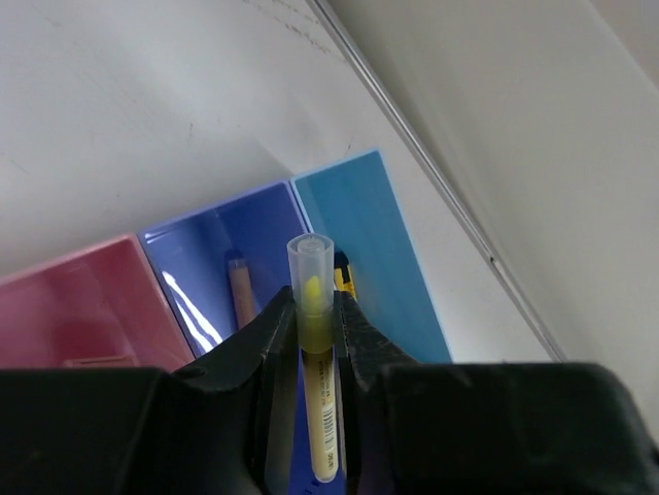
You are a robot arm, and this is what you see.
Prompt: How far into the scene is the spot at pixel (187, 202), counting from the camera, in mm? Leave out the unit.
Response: 234

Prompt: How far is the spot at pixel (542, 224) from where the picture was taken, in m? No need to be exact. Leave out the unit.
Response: 0.44

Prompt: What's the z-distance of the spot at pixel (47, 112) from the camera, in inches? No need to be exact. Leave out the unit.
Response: 8

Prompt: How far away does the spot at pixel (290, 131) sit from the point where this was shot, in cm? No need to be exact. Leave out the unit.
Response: 29

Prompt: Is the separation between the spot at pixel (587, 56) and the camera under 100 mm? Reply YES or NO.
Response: NO

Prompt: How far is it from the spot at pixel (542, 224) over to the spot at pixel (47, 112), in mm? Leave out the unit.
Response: 446

